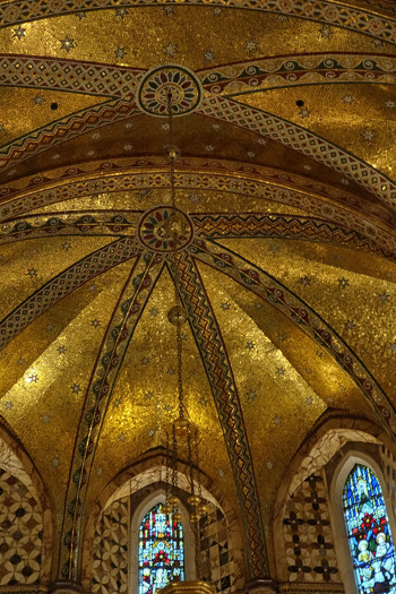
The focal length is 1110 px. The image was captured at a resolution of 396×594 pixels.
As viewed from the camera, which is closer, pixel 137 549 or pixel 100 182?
pixel 100 182

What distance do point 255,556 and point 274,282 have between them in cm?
341

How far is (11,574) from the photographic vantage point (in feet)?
44.6

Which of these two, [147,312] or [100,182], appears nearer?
[100,182]

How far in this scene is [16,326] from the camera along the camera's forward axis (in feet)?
45.2

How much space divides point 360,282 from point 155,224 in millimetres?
2584

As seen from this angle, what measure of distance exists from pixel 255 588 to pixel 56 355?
385 cm

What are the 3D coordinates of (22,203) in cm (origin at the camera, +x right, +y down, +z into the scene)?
(-191, -102, 1196)

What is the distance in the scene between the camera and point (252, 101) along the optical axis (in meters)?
11.3

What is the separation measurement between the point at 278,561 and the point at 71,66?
6730 millimetres

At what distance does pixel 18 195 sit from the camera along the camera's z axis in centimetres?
1182

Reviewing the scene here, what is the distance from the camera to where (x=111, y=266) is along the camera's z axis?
13.9m

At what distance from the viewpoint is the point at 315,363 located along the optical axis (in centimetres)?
1444

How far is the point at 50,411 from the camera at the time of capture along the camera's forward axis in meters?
14.5

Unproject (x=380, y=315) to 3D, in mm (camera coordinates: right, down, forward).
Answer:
(2217, 217, 13636)

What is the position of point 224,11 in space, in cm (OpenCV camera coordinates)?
(25, -269, 1043)

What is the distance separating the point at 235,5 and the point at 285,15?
476mm

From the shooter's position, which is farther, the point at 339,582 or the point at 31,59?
the point at 339,582

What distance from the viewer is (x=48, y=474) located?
14.4m

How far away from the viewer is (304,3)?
391 inches

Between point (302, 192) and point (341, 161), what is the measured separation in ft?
2.14
